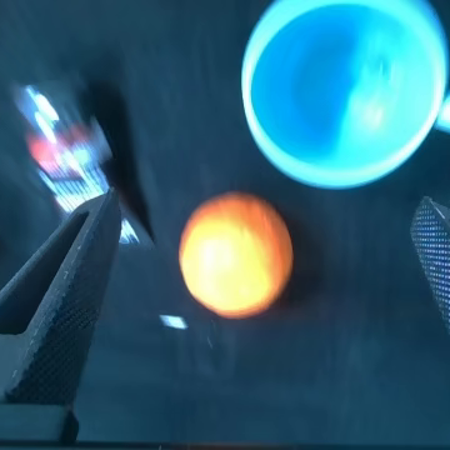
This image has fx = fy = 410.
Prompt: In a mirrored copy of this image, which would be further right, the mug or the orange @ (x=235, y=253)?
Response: The orange.

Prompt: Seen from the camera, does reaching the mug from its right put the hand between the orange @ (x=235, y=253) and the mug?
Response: No.

